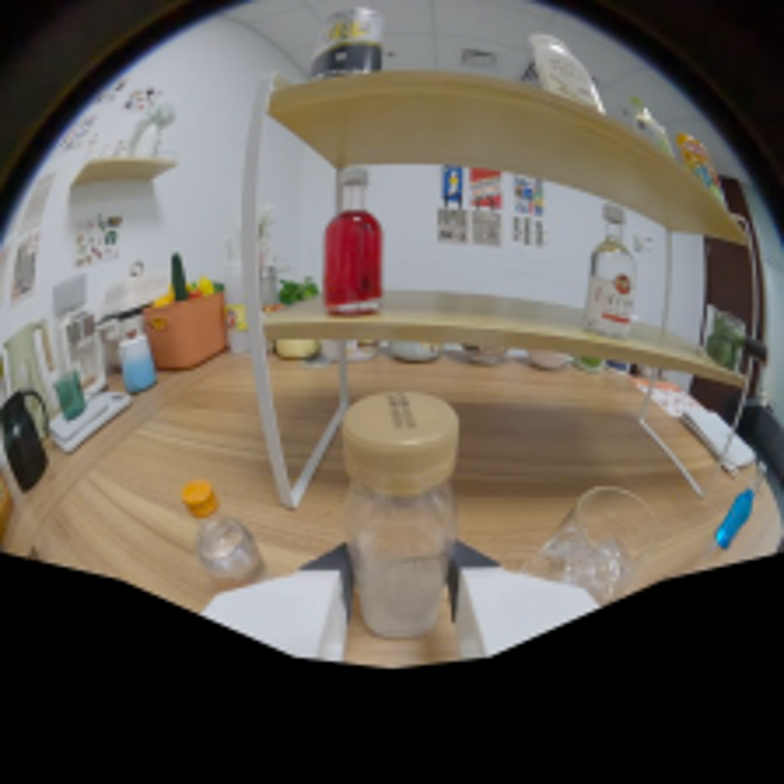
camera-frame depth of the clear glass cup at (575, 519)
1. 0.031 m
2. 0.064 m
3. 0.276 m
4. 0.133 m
4.
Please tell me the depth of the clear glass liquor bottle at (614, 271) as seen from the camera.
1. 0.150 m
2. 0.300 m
1.
